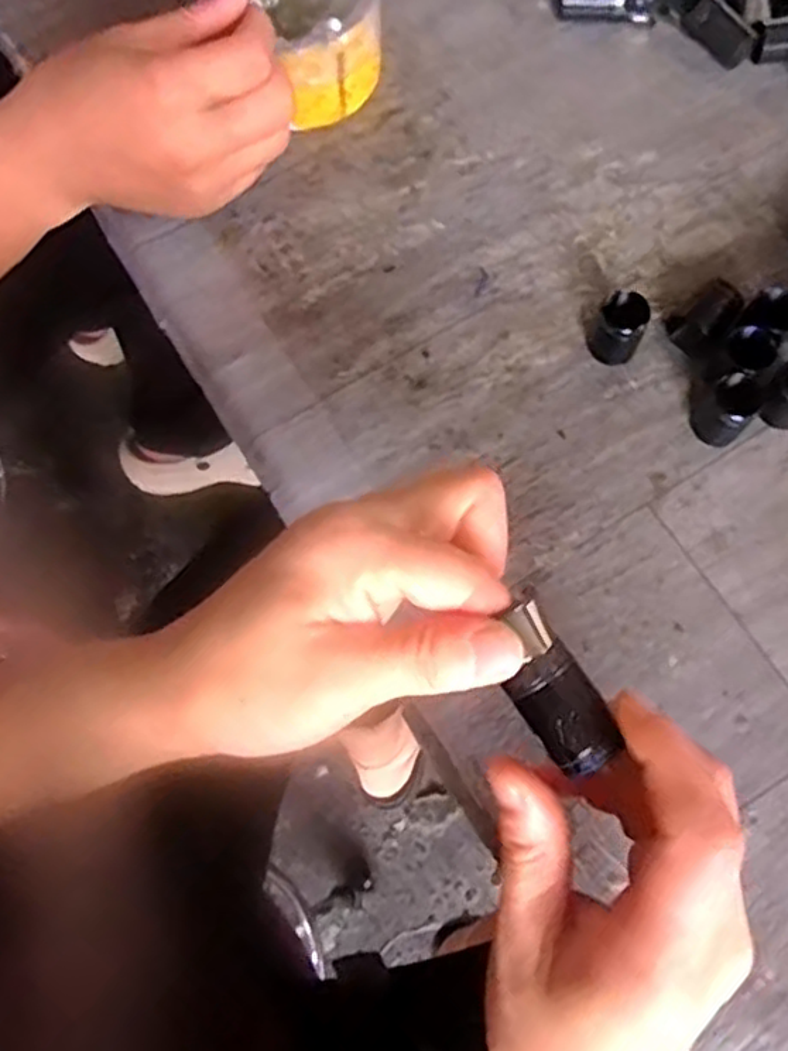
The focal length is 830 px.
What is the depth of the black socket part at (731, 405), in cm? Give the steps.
Endpoints: (756, 376), (696, 437)
Real size ≈ 3.7 cm
Size in the image = sqrt((756 - 696)^2 + (437 - 376)^2) = 86 px
Depth = focal length * real size / size in the image = 830 * 3.7 / 86 = 35.7 cm
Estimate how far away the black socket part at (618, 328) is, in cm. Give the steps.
Endpoints: (636, 291), (600, 363)
Real size ≈ 3.6 cm
Size in the image = sqrt((636 - 600)^2 + (363 - 291)^2) = 80 px
Depth = focal length * real size / size in the image = 830 * 3.6 / 80 = 37.4 cm
